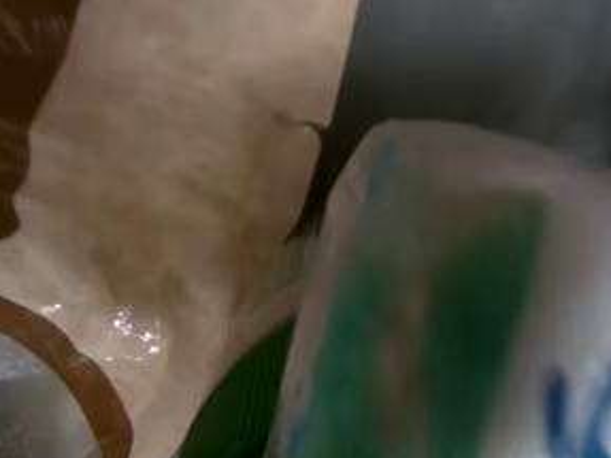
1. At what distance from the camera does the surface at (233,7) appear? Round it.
The camera is 13 cm from the surface at (233,7).
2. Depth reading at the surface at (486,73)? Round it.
Looks like 13 cm.
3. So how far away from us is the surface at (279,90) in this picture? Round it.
It's about 13 cm away.
